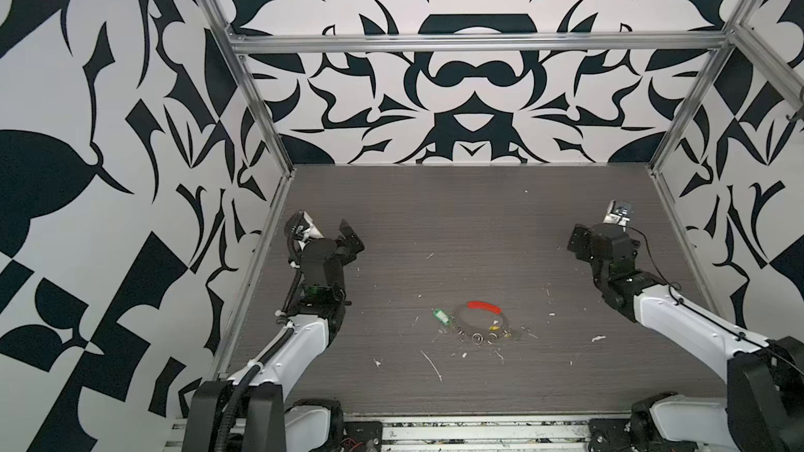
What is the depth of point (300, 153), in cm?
123.4
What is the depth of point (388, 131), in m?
1.175
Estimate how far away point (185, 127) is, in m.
0.822
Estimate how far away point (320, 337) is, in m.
0.611
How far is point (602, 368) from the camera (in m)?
0.847
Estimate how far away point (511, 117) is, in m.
1.146
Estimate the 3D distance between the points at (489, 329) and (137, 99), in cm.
82.4
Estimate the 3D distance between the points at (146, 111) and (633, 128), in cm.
118.8
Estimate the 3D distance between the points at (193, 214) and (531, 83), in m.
0.879
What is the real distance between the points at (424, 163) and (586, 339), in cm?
70.8
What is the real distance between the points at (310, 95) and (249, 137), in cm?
20.2
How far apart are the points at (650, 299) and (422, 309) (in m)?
0.519
